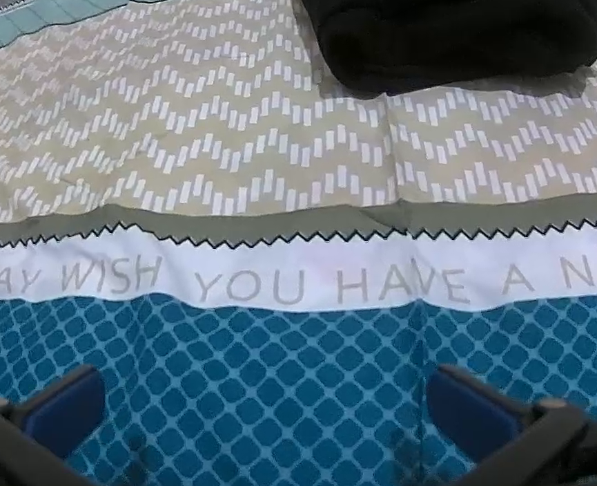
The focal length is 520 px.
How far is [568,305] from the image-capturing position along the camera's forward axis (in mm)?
188

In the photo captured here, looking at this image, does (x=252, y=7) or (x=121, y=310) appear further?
(x=252, y=7)

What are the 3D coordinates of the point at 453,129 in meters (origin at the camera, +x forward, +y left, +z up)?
(0.247, -0.078, 0.057)

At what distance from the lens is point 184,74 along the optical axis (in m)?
0.297

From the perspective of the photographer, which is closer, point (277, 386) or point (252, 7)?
point (277, 386)

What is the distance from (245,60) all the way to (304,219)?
12.8cm

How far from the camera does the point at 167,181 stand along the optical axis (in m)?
0.250

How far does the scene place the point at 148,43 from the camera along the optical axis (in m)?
0.322

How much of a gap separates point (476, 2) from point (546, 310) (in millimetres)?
162

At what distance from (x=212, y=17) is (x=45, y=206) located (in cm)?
17.0

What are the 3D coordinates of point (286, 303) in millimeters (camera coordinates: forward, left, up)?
(201, 5, -23)

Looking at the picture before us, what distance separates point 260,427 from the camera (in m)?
0.172

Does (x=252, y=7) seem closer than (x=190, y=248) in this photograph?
No

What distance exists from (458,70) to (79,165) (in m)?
0.216

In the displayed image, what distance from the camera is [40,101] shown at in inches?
12.05

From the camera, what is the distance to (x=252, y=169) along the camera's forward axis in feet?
0.810

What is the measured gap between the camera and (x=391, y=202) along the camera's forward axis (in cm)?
22.4
